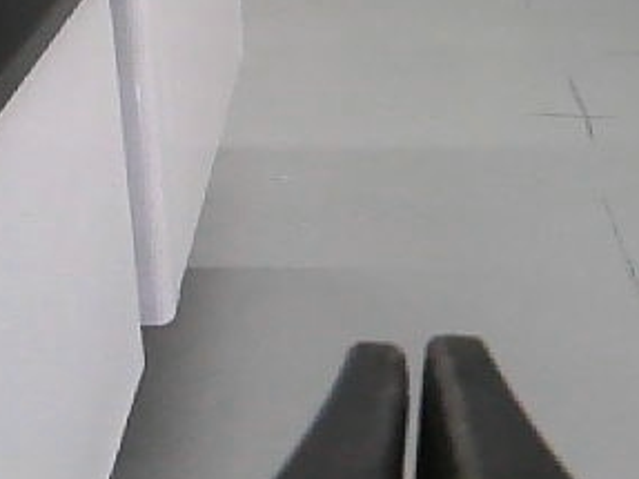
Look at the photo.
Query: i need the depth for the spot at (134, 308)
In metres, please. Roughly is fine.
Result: The depth is 1.1 meters.
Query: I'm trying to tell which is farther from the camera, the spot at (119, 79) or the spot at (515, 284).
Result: The spot at (515, 284) is deeper.
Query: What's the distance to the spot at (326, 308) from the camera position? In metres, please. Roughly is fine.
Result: About 1.8 meters.
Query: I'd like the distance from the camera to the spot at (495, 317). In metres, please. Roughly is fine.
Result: Its depth is about 1.8 meters.
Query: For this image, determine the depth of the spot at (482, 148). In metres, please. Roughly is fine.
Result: The depth is 2.3 meters.
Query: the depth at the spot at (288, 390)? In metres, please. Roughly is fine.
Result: About 1.6 meters.
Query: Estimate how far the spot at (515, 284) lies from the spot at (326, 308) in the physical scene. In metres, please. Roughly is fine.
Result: Looks like 0.3 meters.
